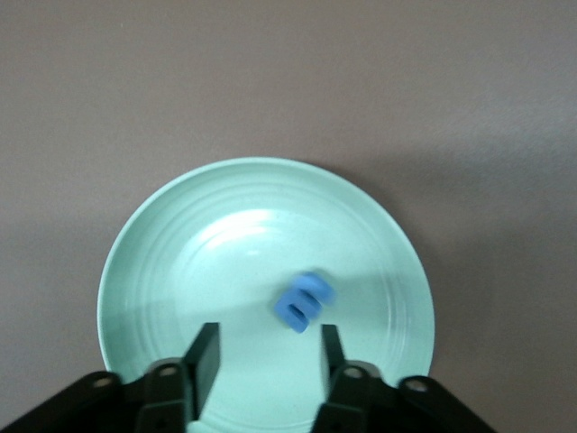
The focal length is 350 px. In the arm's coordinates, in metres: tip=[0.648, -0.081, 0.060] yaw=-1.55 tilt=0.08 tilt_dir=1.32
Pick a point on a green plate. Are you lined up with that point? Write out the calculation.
Green plate: at (211, 250)
Going straight down, the gripper lands at: (281, 315)
Offset right in the picture ≈ -0.044 m
Offset up in the picture ≈ 0.040 m
Picture right, in the arm's axes = (cos(yaw), sin(yaw)) = (cos(-1.55), sin(-1.55)) = (0.021, -1.000)
Picture up, in the arm's axes = (-sin(yaw), cos(yaw)) = (1.000, 0.021)
Move = offset right × picture right + offset up × picture up = -0.044 × (0.021, -1.000) + 0.040 × (1.000, 0.021) = (0.039, 0.045) m
New position = tip + move = (0.648, -0.081) + (0.039, 0.045) = (0.687, -0.036) m
Length of the move = √(0.039² + 0.045²) = 0.060 m
Lined up (within 0.02 m)? 0.060 ≥ 0.02, so no
